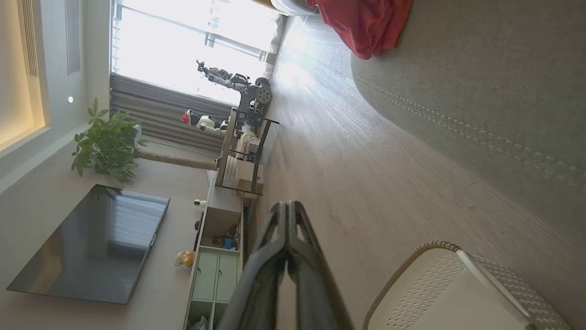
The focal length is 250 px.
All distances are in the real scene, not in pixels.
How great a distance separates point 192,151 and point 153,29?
1783mm

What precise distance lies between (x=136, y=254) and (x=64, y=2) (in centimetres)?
308.2

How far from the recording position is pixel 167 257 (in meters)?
2.233

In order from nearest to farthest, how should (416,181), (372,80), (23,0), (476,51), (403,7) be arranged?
(476,51) < (403,7) < (372,80) < (416,181) < (23,0)

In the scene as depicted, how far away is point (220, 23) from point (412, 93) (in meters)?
3.960

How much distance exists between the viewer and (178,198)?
113.31 inches

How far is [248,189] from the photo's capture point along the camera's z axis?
2578 mm

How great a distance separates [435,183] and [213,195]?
2.242 meters

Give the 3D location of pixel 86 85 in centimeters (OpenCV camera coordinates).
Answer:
(-297.9, -114.3, 354.0)

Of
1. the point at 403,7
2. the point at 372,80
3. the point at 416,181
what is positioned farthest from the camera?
the point at 416,181

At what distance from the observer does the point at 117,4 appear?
3278 mm

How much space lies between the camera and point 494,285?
31.8cm

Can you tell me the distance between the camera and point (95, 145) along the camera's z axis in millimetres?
3157

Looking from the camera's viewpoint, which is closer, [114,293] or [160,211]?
[114,293]

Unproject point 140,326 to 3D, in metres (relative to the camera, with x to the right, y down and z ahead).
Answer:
(-1.067, 1.131, 1.720)

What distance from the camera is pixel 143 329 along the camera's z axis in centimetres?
170.8

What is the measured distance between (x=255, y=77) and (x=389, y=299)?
3.803 metres

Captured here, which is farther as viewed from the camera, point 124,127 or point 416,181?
point 124,127

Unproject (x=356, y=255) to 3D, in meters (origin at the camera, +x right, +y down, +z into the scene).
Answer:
(0.216, 0.307, 0.872)

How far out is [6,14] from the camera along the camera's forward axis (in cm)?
230.3

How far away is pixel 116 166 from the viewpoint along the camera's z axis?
316.1 cm

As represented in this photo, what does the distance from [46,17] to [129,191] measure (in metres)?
2.118
